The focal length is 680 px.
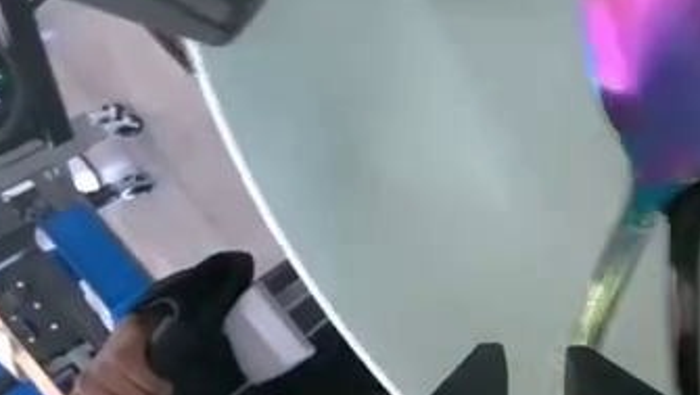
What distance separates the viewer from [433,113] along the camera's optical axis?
0.149 metres

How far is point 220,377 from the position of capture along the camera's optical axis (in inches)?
32.46

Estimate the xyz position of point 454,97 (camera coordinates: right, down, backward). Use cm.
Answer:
(2.3, -2.2, -14.8)

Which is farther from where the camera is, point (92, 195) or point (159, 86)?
point (92, 195)

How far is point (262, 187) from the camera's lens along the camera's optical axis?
14.9 cm

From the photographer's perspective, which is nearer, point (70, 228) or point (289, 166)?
point (289, 166)

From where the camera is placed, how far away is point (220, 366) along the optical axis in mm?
824

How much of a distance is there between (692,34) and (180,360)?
0.712m

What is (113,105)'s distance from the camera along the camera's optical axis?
3501mm

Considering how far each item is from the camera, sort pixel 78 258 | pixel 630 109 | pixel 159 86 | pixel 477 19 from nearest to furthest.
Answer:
pixel 630 109 < pixel 477 19 < pixel 159 86 < pixel 78 258

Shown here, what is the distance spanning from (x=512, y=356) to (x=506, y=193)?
0.120ft

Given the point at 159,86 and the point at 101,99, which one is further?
the point at 101,99

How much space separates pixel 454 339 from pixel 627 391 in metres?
0.072

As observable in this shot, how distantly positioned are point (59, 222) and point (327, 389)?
9.496ft

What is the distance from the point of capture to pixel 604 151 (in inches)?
5.34

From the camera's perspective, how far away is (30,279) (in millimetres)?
3349

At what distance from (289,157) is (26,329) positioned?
3.438 metres

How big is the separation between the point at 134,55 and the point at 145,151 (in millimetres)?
625

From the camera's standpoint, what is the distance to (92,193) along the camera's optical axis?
143.50 inches

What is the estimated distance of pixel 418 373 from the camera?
15.0 cm

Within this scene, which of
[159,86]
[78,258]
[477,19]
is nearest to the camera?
[477,19]

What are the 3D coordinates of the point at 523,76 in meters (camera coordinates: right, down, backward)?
(0.037, -0.026, -0.141)

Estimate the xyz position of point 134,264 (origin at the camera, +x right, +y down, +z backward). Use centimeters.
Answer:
(-99.9, 32.7, -343.3)
